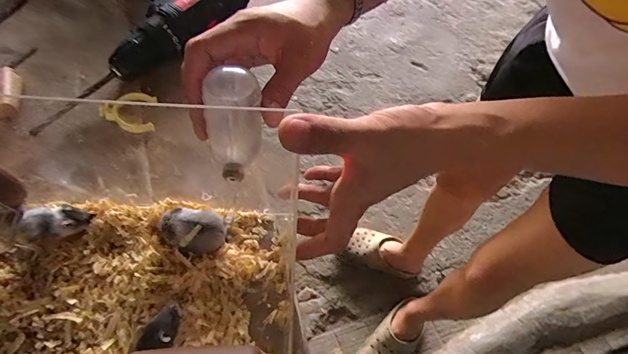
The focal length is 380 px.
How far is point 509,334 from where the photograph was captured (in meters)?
1.028

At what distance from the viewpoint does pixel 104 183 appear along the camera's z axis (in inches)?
13.18

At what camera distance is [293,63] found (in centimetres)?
29.4

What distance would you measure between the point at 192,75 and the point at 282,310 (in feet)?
0.632

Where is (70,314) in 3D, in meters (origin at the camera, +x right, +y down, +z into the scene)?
(-0.185, 0.104, 0.292)

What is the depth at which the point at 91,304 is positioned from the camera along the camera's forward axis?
296 mm

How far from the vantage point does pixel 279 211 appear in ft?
1.156

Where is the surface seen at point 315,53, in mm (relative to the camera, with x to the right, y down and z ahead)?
(2, -98, 306)

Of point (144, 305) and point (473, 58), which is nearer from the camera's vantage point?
point (144, 305)

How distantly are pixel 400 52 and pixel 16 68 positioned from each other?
4.466 ft

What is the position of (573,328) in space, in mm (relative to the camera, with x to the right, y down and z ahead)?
(711, 413, 1054)

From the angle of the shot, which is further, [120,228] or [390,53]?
[390,53]

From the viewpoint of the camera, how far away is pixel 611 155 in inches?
9.75

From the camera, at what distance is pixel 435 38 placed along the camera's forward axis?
5.306 feet

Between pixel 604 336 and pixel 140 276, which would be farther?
pixel 604 336

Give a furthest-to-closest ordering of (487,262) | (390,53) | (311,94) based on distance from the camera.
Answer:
(390,53)
(311,94)
(487,262)

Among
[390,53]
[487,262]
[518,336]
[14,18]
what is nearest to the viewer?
[14,18]

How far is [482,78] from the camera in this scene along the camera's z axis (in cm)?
148.1

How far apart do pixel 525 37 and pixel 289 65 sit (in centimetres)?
38.8

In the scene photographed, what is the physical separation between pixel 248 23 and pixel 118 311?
0.237 meters

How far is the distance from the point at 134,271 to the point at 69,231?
0.217ft

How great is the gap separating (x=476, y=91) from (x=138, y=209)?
1406mm

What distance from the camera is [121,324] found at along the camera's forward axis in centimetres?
29.2
